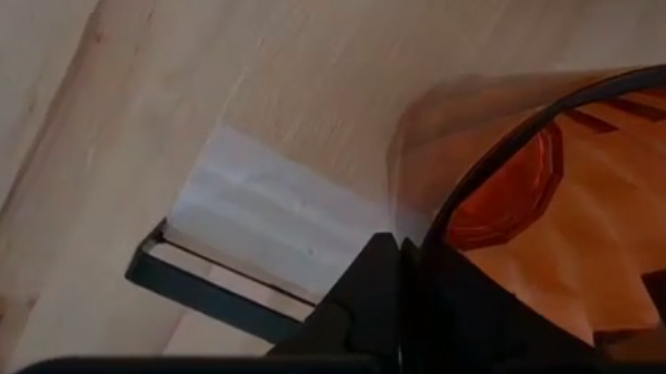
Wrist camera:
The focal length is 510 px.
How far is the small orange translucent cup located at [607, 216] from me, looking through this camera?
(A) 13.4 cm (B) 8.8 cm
(A) 13.4 cm

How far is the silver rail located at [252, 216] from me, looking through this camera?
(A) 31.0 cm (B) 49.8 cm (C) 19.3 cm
(C) 19.3 cm

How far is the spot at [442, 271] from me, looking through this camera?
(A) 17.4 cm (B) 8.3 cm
(B) 8.3 cm

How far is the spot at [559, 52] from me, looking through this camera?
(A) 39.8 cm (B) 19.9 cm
(B) 19.9 cm

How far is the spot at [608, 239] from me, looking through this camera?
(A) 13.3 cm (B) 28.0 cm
(A) 13.3 cm

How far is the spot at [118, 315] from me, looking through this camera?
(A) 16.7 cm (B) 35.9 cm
(B) 35.9 cm

